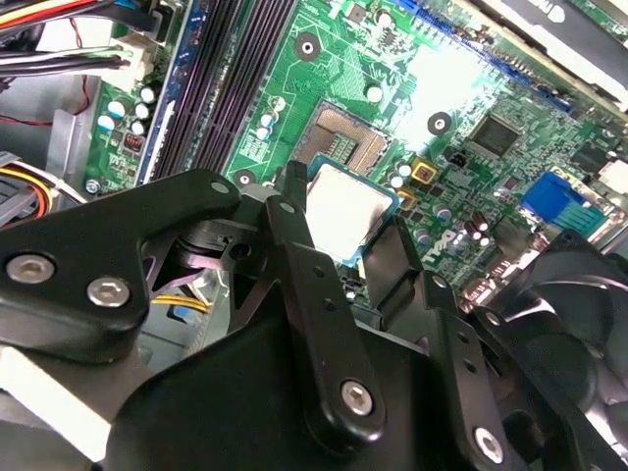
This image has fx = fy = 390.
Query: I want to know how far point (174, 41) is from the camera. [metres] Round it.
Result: 0.17 metres
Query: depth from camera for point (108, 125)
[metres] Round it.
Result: 0.19 metres
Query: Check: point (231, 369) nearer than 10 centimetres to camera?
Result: Yes
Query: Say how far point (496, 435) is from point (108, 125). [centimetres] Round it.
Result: 20 centimetres
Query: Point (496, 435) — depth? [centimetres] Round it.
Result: 7 centimetres
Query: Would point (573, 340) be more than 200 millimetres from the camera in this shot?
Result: No
